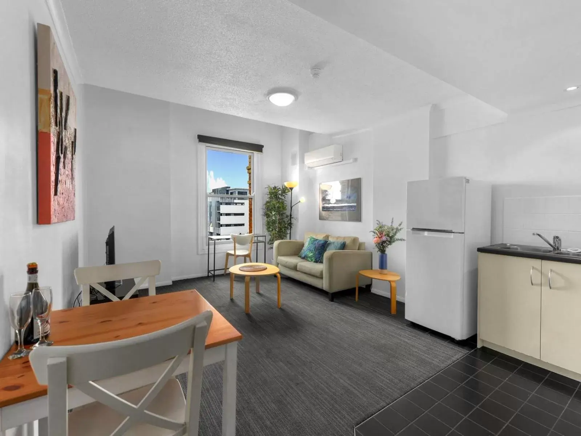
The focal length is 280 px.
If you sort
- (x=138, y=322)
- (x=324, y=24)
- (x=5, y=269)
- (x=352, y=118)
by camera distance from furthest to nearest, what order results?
(x=352, y=118), (x=324, y=24), (x=138, y=322), (x=5, y=269)

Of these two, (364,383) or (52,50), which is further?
(364,383)

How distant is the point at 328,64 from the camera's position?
257 cm

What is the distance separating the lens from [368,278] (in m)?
4.40

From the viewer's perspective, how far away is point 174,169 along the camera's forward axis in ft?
16.2

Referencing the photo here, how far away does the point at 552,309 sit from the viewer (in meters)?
2.24

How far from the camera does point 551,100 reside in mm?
2619

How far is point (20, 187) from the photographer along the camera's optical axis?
117cm

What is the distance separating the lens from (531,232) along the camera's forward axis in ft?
9.28

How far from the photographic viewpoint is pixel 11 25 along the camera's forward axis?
108 centimetres

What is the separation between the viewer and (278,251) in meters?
5.23

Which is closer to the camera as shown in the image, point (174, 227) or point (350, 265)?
point (350, 265)

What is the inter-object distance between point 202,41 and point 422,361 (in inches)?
127

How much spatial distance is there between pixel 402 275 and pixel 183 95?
3717 mm

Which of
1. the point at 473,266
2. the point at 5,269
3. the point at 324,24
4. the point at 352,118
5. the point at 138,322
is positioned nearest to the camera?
the point at 5,269

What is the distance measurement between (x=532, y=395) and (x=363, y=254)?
8.18ft

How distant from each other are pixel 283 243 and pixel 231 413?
407 centimetres

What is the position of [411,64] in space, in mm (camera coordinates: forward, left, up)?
(2150, -925, 1172)

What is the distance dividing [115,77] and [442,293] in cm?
397

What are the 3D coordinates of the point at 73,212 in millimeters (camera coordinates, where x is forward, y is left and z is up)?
(2291, 1768, 43)

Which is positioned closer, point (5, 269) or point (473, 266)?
point (5, 269)

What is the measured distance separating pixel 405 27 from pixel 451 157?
7.67ft

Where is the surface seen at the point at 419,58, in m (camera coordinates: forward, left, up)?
(2.02, -0.93, 1.14)
